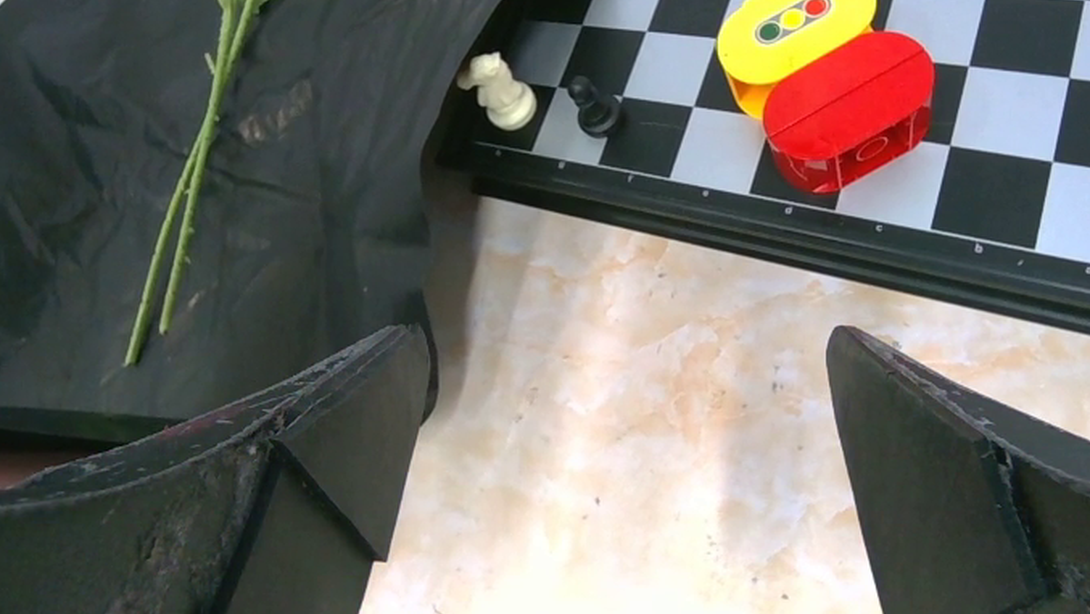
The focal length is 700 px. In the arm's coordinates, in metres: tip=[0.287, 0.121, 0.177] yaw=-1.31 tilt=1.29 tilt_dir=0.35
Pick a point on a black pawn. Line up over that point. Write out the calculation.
Black pawn: at (598, 107)
Going straight down, the gripper lands at: (752, 441)
Gap right in the image: about -0.050 m
Gap up in the image: about 0.141 m
Image right, in the arm's axes = (cos(yaw), sin(yaw)) = (cos(-1.31), sin(-1.31)) = (0.258, -0.966)
Image up, in the arm's axes = (-sin(yaw), cos(yaw)) = (0.966, 0.258)
Move = gap right * image right + gap up * image up = -0.050 * (0.258, -0.966) + 0.141 * (0.966, 0.258) = (0.123, 0.085) m
Target = tip + move = (0.287, 0.121) + (0.123, 0.085) = (0.410, 0.206) m
Distance to move = sqrt(0.123^2 + 0.085^2) = 0.150 m
Lined up already (within 0.02 m)? 0.150 >= 0.02, so no
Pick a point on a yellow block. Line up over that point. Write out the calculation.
Yellow block: at (792, 23)
Going straight down, the gripper lands at: (752, 441)
Gap right in the image: about 0.039 m
Gap up in the image: about 0.145 m
Image right, in the arm's axes = (cos(yaw), sin(yaw)) = (cos(-1.31), sin(-1.31)) = (0.258, -0.966)
Image up, in the arm's axes = (-sin(yaw), cos(yaw)) = (0.966, 0.258)
Move = gap right * image right + gap up * image up = 0.039 * (0.258, -0.966) + 0.145 * (0.966, 0.258) = (0.150, 0.000) m
Target = tip + move = (0.287, 0.121) + (0.150, 0.000) = (0.437, 0.121) m
Distance to move = sqrt(0.150^2 + 0.000^2) = 0.150 m
Lined up already (within 0.02 m)? 0.150 >= 0.02, so no
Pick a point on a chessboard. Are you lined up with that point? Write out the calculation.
Chessboard: at (1039, 219)
Going straight down, the gripper lands at: (752, 441)
Gap right in the image: about 0.116 m
Gap up in the image: about 0.066 m
Image right, in the arm's axes = (cos(yaw), sin(yaw)) = (cos(-1.31), sin(-1.31)) = (0.258, -0.966)
Image up, in the arm's axes = (-sin(yaw), cos(yaw)) = (0.966, 0.258)
Move = gap right * image right + gap up * image up = 0.116 * (0.258, -0.966) + 0.066 * (0.966, 0.258) = (0.094, -0.095) m
Target = tip + move = (0.287, 0.121) + (0.094, -0.095) = (0.381, 0.026) m
Distance to move = sqrt(0.094^2 + (-0.095)^2) = 0.134 m
Lined up (within 0.02 m)? 0.134 >= 0.02, so no
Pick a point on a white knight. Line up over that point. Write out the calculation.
White knight: at (504, 94)
Going straight down, the gripper lands at: (752, 441)
Gap right in the image: about -0.093 m
Gap up in the image: about 0.151 m
Image right, in the arm's axes = (cos(yaw), sin(yaw)) = (cos(-1.31), sin(-1.31)) = (0.258, -0.966)
Image up, in the arm's axes = (-sin(yaw), cos(yaw)) = (0.966, 0.258)
Move = gap right * image right + gap up * image up = -0.093 * (0.258, -0.966) + 0.151 * (0.966, 0.258) = (0.122, 0.129) m
Target = tip + move = (0.287, 0.121) + (0.122, 0.129) = (0.409, 0.250) m
Distance to move = sqrt(0.122^2 + 0.129^2) = 0.178 m
Lined up already (within 0.02 m)? 0.178 >= 0.02, so no
